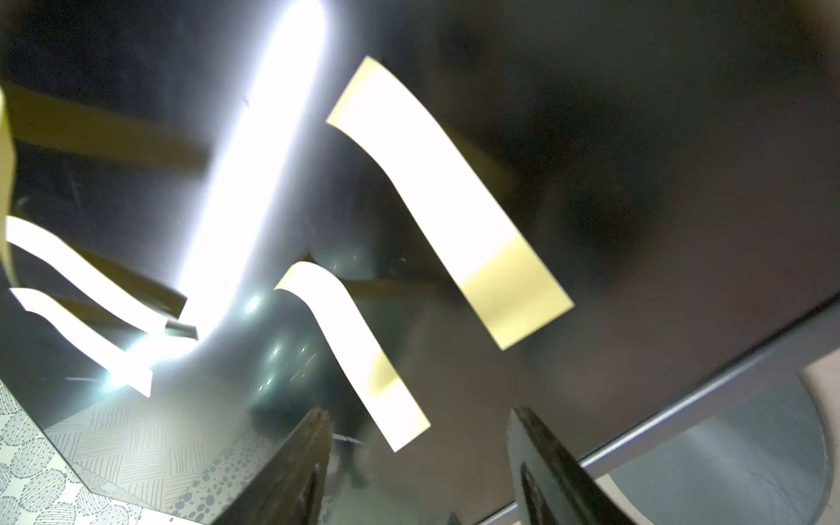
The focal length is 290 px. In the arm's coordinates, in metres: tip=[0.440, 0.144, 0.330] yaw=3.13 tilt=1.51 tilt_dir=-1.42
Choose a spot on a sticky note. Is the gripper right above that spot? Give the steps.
Sticky note: at (358, 358)
Going straight down, the gripper lands at: (417, 426)
Gap right in the image ≈ -0.002 m
Gap up in the image ≈ 0.019 m
Image right, in the arm's axes = (cos(yaw), sin(yaw)) = (cos(3.13), sin(3.13)) = (-1.000, 0.012)
Image up, in the arm's axes = (-sin(yaw), cos(yaw)) = (-0.012, -1.000)
Move = gap right × image right + gap up × image up = -0.002 × (-1.000, 0.012) + 0.019 × (-0.012, -1.000) = (0.002, -0.019) m
Goal = tip + move = (0.440, 0.144) + (0.002, -0.019) = (0.442, 0.125) m
Distance to move = √(0.002² + (-0.019)²) = 0.019 m
Lined up (within 0.02 m)? 0.019 < 0.02, so yes
